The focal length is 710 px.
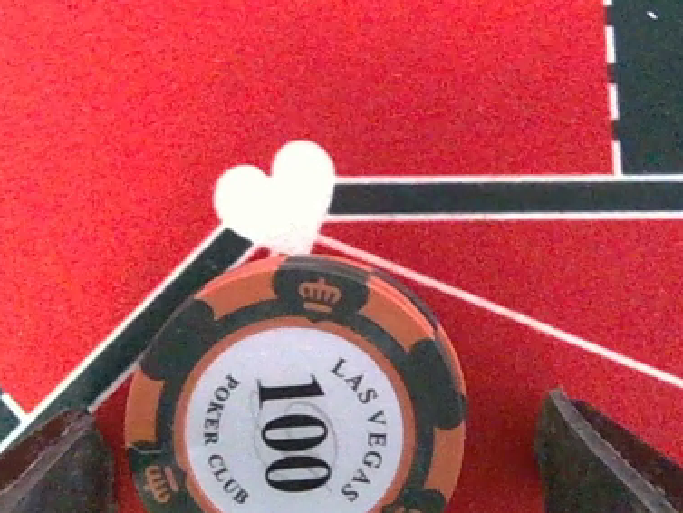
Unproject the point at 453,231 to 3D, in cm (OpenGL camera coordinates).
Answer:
(1.5, 0.4, -9.6)

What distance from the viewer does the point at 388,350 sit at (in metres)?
0.08

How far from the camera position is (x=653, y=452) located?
7.8 cm

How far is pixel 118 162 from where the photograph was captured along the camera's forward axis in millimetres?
93

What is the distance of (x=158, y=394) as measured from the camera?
8.3cm

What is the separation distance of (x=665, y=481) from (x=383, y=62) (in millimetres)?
58

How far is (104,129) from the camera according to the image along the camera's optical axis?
92mm

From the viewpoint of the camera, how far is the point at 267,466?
85 mm

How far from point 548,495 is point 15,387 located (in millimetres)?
74

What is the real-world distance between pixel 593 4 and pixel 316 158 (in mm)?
42

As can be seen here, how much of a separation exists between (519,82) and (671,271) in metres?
0.03

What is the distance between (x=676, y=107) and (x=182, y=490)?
0.262ft

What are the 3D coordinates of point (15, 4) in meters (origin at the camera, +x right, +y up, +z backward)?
(-0.043, 0.033, -0.090)

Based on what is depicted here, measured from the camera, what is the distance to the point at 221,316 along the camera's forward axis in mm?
82

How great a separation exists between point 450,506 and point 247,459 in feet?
0.10

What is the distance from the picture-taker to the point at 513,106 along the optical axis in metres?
0.09

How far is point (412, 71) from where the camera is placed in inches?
3.65

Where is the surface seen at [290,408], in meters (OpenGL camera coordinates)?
(-0.006, -0.018, -0.084)
